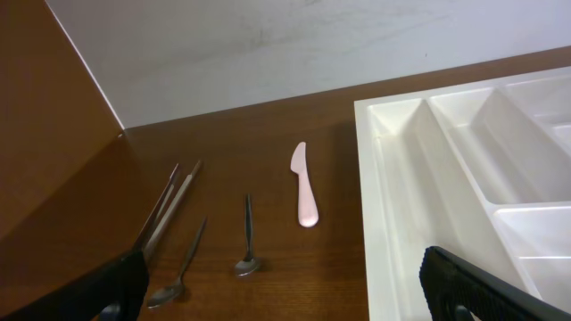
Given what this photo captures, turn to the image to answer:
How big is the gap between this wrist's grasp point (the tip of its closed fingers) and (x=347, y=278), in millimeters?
179

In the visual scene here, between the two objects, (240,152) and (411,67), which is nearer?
(240,152)

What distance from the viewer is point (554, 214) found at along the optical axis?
207 millimetres

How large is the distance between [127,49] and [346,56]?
447mm

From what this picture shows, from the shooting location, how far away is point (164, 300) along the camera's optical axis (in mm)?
277

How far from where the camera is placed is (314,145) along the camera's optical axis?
0.432m

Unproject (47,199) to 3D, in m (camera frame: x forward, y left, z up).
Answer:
(0.512, 0.427, -0.068)

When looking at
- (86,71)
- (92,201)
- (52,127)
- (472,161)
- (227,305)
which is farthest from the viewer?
(86,71)

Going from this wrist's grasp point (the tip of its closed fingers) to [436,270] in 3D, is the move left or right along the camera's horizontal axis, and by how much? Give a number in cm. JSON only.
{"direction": "right", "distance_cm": 4.6}

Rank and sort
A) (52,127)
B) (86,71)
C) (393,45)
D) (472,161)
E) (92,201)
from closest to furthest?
(472,161)
(92,201)
(393,45)
(52,127)
(86,71)

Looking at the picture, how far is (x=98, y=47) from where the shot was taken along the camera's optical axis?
60.4 centimetres

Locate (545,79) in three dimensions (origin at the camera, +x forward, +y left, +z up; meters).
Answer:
(0.343, -0.310, 0.098)

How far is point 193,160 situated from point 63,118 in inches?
12.12

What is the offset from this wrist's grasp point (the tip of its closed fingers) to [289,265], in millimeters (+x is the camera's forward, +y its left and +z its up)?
(183, -4, -66)

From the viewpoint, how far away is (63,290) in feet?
0.217

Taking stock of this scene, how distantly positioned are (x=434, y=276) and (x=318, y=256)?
0.197m

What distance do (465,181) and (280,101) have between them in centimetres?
41.6

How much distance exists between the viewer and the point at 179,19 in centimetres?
54.3

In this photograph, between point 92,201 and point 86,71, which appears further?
point 86,71

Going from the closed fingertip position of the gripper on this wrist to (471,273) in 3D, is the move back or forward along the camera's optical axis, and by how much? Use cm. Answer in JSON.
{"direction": "back", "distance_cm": 2.2}

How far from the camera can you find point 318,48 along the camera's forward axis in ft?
1.757

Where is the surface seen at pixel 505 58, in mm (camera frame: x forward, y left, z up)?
(499, -381, 179)

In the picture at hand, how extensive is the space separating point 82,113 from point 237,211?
18.95 inches

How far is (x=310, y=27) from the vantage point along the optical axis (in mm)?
516

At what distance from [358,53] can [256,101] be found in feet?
0.740

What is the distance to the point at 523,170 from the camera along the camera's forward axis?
0.958 ft

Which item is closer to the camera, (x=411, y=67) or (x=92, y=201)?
(x=92, y=201)
